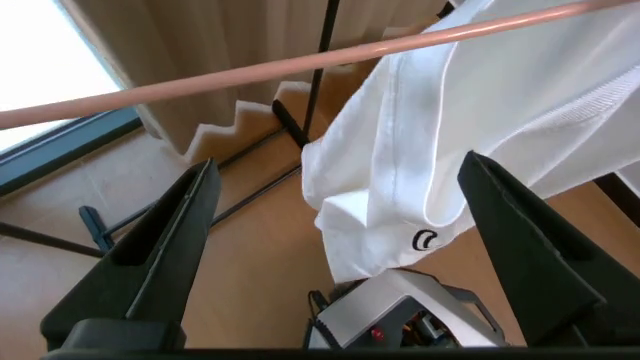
Pixel column 302, row 266 lies at roughly 113.4 centimetres from the camera.
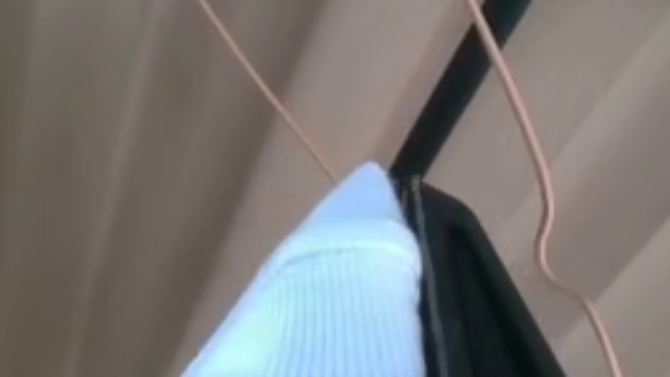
Pixel column 104, row 213 lies at roughly 77.0 centimetres from the camera.
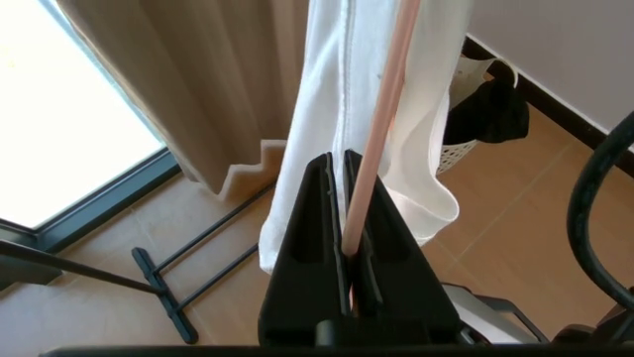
Pixel column 70, row 136 lies at roughly 106.8 centimetres from the camera.
